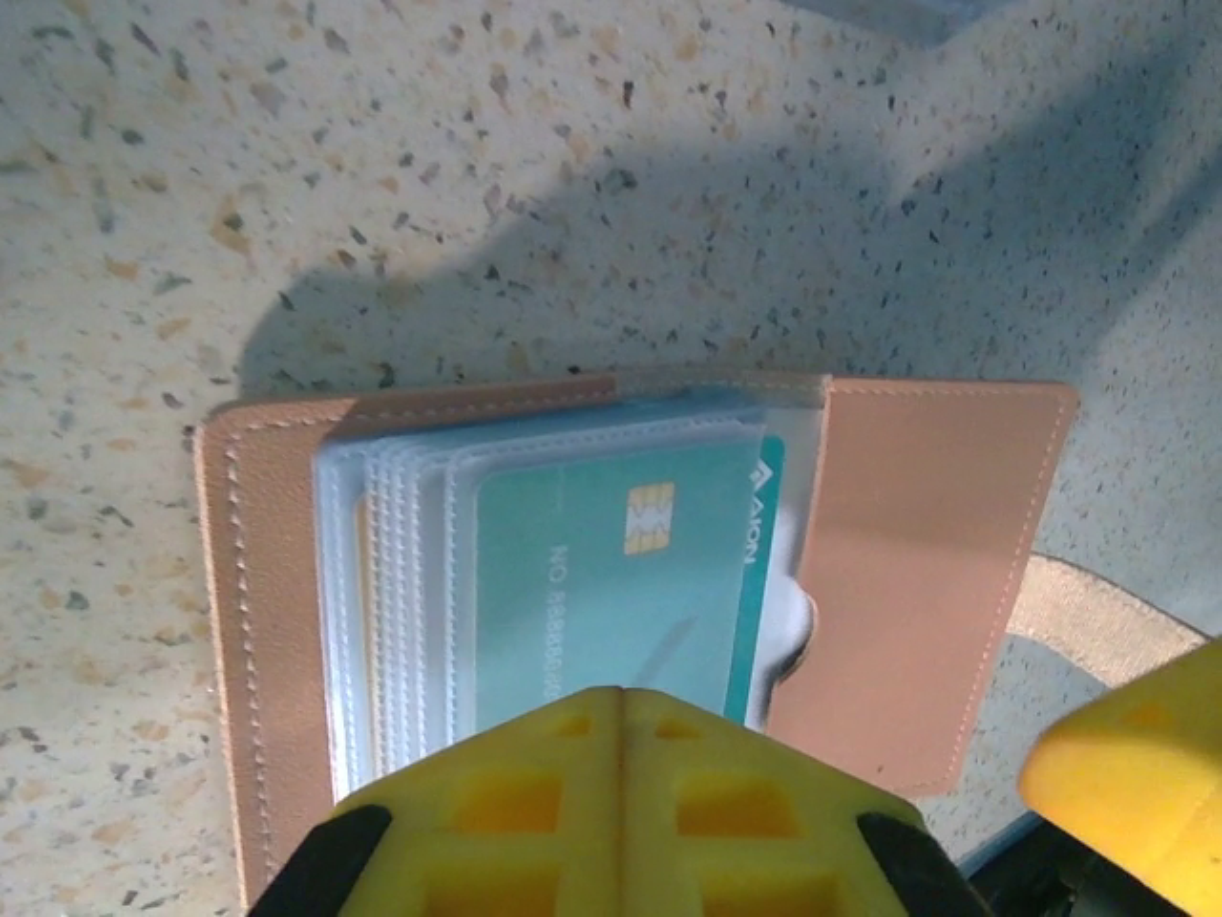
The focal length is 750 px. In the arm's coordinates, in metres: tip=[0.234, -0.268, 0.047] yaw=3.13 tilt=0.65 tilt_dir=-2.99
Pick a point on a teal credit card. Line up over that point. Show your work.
Teal credit card: pixel (608, 558)
Where the gripper would land: (533, 648)
Offset right in the picture ≈ 0.013 m
Offset up in the picture ≈ 0.011 m
Picture right, in the arm's axes = (cos(yaw), sin(yaw)) = (cos(3.13), sin(3.13)) = (-1.000, 0.012)
Picture up, in the arm's axes = (-sin(yaw), cos(yaw)) = (-0.012, -1.000)
Move = offset right × picture right + offset up × picture up = 0.013 × (-1.000, 0.012) + 0.011 × (-0.012, -1.000) = (-0.013, -0.011) m
Target = tip + move = (0.234, -0.268) + (-0.013, -0.011) = (0.221, -0.279) m
Length of the move = √((-0.013)² + (-0.011)²) = 0.017 m
Lined up before the move (within 0.02 m)? 0.017 < 0.02, so yes
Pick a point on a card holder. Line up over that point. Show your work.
Card holder: pixel (909, 583)
Where the gripper would land: (533, 648)
Offset right in the picture ≈ 0.084 m
Offset up in the picture ≈ -0.015 m (measured parallel to the ground, though from here the point appears above the landing spot)
Picture right, in the arm's axes = (cos(yaw), sin(yaw)) = (cos(3.13), sin(3.13)) = (-1.000, 0.012)
Picture up, in the arm's axes = (-sin(yaw), cos(yaw)) = (-0.012, -1.000)
Move = offset right × picture right + offset up × picture up = 0.084 × (-1.000, 0.012) + (-0.015) × (-0.012, -1.000) = (-0.084, 0.016) m
Target = tip + move = (0.234, -0.268) + (-0.084, 0.016) = (0.150, -0.252) m
Length of the move = √((-0.084)² + 0.016²) = 0.086 m
Lined up before the move (within 0.02 m)? 0.086 ≥ 0.02, so no
